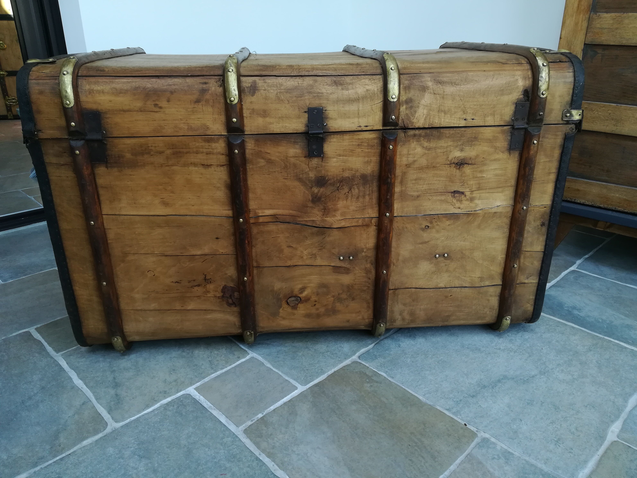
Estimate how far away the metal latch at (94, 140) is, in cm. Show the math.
Opposite edges: (90, 110), (99, 162)
True size ≈ 10.0 cm
Apparent size = √((99 − 90)² + (162 − 110)²) = 53 px
Focal length ≈ 480 px
Distance from the camera = focal length × true size / apparent size = 480 × 10.0 / 53 = 90.6 cm
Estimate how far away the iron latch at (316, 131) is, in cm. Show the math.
Opposite edges: (315, 107), (316, 156)
True size ≈ 9.8 cm
Apparent size = √((316 − 315)² + (156 − 107)²) = 49 px
Distance from the camera = focal length × true size / apparent size = 480 × 9.8 / 49 = 96.0 cm
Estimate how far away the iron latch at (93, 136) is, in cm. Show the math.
Opposite edges: (90, 111), (99, 162)
True size ≈ 9.9 cm
Apparent size = √((99 − 90)² + (162 − 111)²) = 52 px
Distance from the camera = focal length × true size / apparent size = 480 × 9.9 / 52 = 91.4 cm
